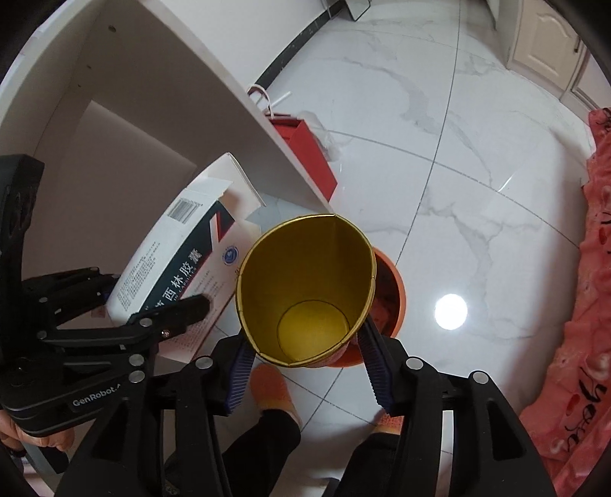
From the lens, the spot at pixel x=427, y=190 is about 0.596 metres away.
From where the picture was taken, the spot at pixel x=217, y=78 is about 0.187 metres away.
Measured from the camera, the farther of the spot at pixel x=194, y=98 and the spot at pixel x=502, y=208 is the spot at pixel x=502, y=208.
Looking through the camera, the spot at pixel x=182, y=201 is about 0.136 metres away.
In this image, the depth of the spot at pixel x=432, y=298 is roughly 0.553 metres.
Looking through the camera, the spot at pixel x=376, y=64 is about 0.717 metres away.
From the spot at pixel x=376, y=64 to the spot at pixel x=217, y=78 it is 0.925 metres.
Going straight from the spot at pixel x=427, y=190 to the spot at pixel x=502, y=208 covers 0.254 metres.
